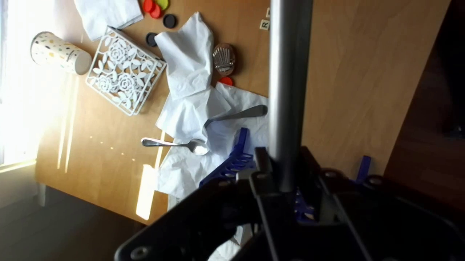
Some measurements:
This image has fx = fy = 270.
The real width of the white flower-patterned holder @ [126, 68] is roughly 16 centimeters.
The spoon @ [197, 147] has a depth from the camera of 63 centimeters.
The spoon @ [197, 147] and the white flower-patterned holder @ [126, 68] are 25 centimeters apart.
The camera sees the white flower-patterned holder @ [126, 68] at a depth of 63 centimeters.
